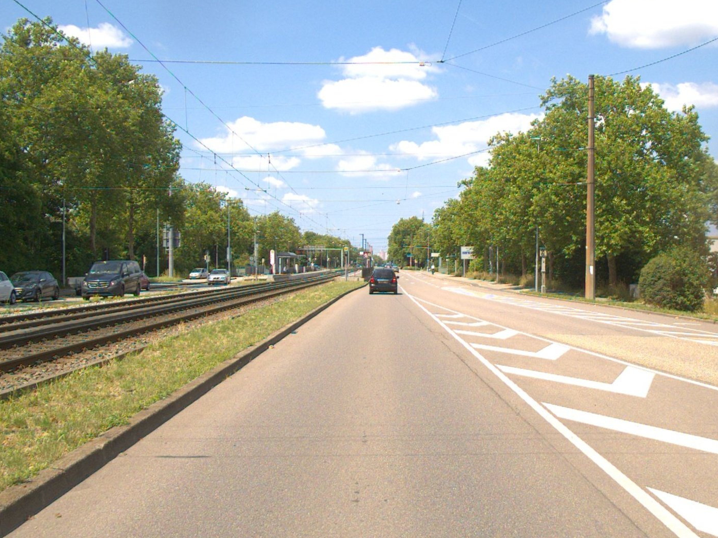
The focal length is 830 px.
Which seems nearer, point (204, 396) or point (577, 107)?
point (204, 396)

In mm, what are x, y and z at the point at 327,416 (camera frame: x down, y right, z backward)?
(1477, -326, -8731)

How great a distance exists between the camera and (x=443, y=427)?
8.17 metres

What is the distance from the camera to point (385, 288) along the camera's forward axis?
5046 centimetres

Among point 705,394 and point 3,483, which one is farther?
point 705,394

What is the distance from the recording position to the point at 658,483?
6.02 meters

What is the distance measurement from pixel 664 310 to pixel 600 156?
20662 mm

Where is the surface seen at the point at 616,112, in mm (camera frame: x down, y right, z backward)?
(-9875, 16968, -53905)

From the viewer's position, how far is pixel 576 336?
2048 centimetres

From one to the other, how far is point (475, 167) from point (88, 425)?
6470 cm

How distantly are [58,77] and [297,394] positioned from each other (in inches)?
2102

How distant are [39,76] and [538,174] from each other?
33.9 m

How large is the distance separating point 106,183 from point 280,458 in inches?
2487

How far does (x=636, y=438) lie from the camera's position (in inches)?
304

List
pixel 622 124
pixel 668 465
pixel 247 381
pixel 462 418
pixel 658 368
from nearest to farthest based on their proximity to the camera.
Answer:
pixel 668 465 → pixel 462 418 → pixel 247 381 → pixel 658 368 → pixel 622 124

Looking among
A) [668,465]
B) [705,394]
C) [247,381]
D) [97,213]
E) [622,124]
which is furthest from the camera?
[97,213]

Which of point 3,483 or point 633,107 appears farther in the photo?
point 633,107

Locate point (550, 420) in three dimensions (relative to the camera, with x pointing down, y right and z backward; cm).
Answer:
(151, 199, -855)

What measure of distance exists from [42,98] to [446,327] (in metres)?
41.7

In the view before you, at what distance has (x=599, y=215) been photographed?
165 ft

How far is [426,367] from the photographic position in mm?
13104

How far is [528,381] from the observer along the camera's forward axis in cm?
1169

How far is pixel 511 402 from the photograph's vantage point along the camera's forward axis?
9.72 metres
